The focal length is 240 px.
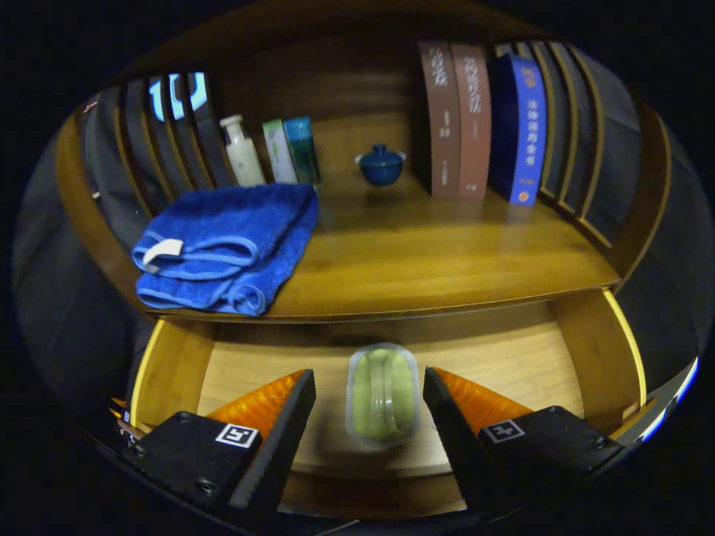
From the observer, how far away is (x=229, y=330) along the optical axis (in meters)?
0.31

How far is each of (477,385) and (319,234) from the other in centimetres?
22.1

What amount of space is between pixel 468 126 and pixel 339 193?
0.684 feet

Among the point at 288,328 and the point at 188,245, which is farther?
the point at 288,328

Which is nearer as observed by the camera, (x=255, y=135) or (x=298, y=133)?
(x=298, y=133)

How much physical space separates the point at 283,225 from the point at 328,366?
0.18 m

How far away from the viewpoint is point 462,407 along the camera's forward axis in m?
0.09

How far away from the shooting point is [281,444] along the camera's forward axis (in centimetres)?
6.6

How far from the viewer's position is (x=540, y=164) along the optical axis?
21.5 centimetres

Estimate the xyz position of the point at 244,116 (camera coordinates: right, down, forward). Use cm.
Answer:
(-21.7, -33.1, 33.6)

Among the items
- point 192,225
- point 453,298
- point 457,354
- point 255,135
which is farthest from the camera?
point 255,135

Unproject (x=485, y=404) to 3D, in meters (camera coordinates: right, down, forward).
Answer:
(0.057, 0.070, 0.082)

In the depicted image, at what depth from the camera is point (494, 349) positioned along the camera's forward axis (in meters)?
0.23

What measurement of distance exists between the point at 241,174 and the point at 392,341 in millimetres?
343

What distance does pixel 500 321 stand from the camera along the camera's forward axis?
0.861 feet

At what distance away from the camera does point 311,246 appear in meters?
0.25

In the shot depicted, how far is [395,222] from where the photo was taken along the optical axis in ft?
0.85
